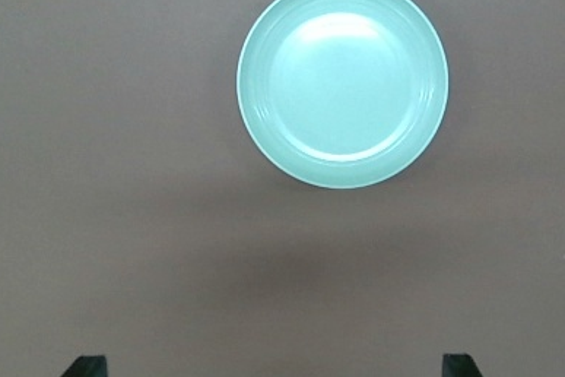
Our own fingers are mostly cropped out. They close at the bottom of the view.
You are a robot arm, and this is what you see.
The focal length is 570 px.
The three-part move needed to put the fingertips on the green plate near (345, 81) is 4.1 cm right, 9.7 cm up and 39.1 cm forward.
